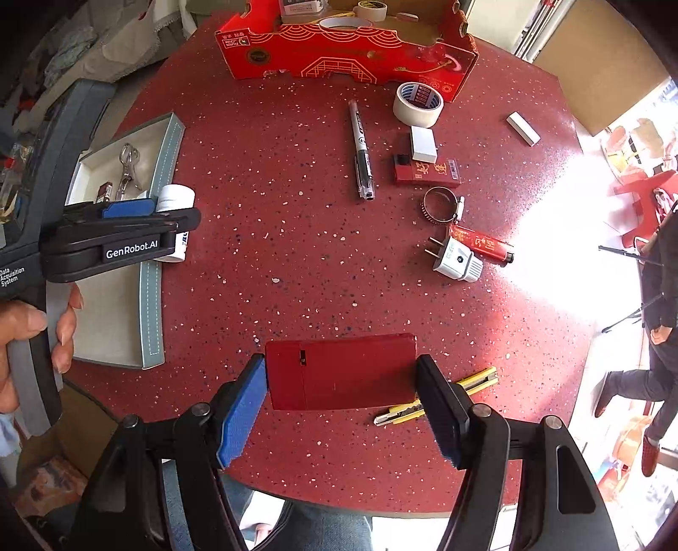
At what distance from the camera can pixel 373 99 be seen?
24.4 centimetres

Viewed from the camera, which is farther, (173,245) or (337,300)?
(337,300)

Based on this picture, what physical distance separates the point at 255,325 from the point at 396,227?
15.5 cm

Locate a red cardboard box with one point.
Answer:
[339,51]

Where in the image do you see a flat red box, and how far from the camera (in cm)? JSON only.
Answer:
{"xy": [341, 370], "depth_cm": 10.9}

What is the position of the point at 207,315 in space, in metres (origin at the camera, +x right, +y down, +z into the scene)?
(-0.127, 0.024, 0.225)

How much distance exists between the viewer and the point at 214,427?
6.4cm

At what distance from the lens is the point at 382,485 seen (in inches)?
8.25

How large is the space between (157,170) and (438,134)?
0.303m

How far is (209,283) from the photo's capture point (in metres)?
0.227

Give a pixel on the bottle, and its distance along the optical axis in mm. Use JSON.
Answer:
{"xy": [175, 199], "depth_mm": 196}

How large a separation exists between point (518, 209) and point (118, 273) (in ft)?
1.511

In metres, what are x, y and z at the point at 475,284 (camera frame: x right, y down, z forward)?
(0.128, -0.005, 0.226)

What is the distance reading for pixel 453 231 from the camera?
0.221 metres

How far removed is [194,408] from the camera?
6.9 cm

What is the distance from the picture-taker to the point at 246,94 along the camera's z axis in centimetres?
24.6

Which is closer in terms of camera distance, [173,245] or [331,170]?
[173,245]

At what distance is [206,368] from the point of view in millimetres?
220

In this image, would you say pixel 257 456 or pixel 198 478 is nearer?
pixel 198 478

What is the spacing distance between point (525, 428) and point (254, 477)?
0.849 feet
